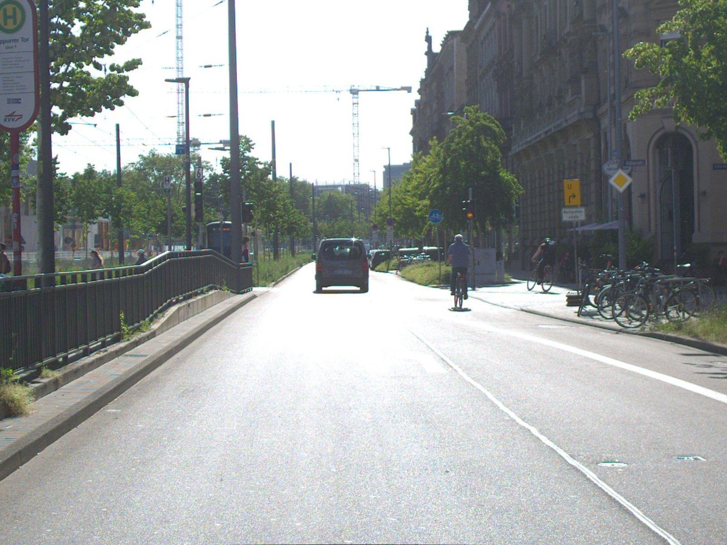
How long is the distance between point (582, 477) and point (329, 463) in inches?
68.6

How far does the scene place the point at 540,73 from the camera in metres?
80.0

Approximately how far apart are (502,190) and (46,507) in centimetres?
5635

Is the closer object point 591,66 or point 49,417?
point 49,417

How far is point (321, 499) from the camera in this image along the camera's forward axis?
9.42 m

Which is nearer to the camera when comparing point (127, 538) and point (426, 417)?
point (127, 538)

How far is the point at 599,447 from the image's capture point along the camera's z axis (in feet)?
39.7

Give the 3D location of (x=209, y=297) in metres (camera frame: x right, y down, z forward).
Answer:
(-3.11, 0.50, 31.50)

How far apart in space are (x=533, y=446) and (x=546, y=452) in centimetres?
38

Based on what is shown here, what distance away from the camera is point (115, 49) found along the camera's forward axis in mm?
18202

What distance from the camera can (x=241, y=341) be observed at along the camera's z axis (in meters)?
24.3

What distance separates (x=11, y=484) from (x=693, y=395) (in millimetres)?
8992

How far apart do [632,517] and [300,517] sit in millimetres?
1890

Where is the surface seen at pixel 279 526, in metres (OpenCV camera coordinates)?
(-0.45, 1.37, 8.43)

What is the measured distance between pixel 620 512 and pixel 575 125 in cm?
5624

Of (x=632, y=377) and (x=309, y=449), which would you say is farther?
(x=632, y=377)

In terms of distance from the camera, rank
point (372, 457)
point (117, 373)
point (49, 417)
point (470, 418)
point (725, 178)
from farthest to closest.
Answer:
point (725, 178)
point (117, 373)
point (470, 418)
point (49, 417)
point (372, 457)

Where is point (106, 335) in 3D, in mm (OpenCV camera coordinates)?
(-2993, 736, 18108)

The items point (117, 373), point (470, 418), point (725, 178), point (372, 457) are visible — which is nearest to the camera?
point (372, 457)

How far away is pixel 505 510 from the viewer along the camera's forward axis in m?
9.06

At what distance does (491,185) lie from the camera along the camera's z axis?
64515mm

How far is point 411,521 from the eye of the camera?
869 cm

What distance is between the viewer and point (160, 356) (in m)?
19.2
